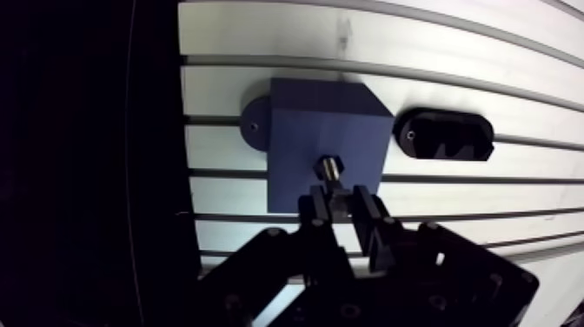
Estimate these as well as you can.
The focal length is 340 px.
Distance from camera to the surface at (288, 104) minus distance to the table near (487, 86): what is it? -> -64 millimeters
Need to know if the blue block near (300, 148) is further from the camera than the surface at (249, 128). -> No
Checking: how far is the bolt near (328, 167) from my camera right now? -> 198 millimeters
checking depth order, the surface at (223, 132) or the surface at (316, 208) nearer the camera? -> The surface at (316, 208)
